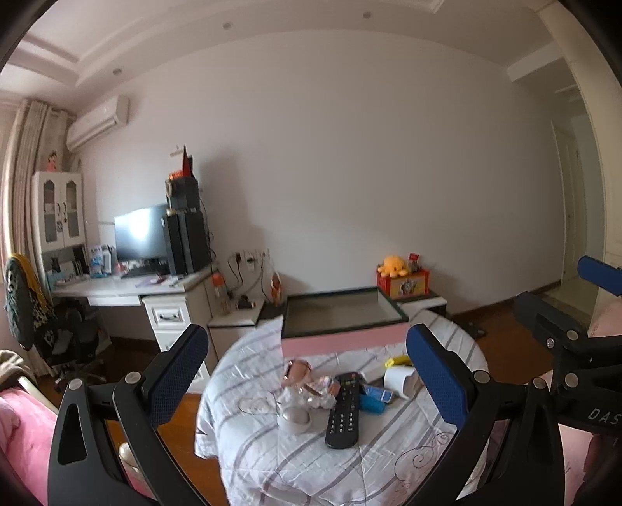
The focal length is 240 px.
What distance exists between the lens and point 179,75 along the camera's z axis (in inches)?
54.36

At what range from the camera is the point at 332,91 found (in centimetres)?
143.9

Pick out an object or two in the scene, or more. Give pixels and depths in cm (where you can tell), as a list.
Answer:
- black remote (342, 411): 28.8 cm
- white desk (128, 292): 107.5 cm
- striped white cloth (271, 459): 22.6 cm
- pink open box (342, 343): 47.3 cm
- office chair (58, 335)

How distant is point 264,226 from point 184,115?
110.9 cm

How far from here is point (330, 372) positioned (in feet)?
1.353

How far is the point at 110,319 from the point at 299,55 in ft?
9.532

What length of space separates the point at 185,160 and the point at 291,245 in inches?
35.41

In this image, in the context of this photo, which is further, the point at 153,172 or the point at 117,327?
the point at 117,327

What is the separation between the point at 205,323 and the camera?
4.167 ft

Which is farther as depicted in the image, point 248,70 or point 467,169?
point 467,169

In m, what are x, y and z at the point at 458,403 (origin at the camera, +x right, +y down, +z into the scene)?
(0.051, 0.049, 0.056)

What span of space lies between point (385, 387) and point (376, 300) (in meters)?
0.378

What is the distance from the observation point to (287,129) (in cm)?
148.3

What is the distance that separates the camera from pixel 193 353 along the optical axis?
0.090 m

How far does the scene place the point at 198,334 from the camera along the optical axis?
0.097 meters

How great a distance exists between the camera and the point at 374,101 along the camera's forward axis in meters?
1.452

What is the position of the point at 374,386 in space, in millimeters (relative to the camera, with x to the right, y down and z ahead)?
(118, 223, 354)
